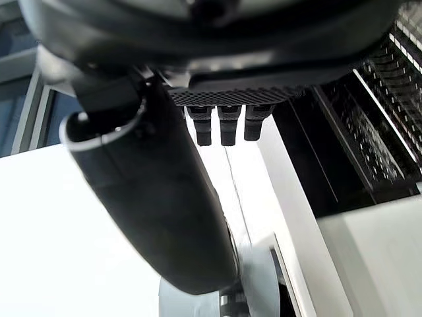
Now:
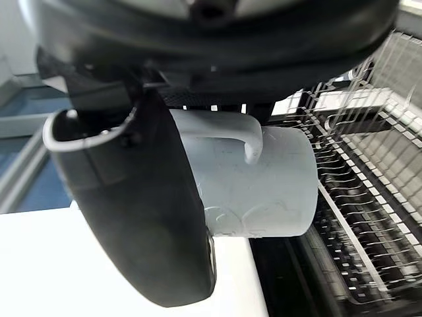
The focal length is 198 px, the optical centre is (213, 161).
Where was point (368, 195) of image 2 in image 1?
[409, 67]
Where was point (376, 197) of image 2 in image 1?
[418, 68]
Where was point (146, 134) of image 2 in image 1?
on the gripper
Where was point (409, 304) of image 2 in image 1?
out of view
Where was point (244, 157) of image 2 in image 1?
out of view
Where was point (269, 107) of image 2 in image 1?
on the gripper
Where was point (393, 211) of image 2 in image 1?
out of view
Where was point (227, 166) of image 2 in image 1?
out of view
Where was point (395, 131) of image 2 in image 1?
out of view
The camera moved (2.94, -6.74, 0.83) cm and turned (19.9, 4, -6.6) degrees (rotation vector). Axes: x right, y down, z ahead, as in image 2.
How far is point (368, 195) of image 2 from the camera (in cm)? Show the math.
In image 1: (409, 67)
Lens distortion: too large to triangulate
Estimated depth ≈ 41.1 cm
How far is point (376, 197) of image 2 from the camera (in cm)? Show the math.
In image 1: (418, 68)
Lens distortion: too large to triangulate
Estimated depth ≈ 40.6 cm
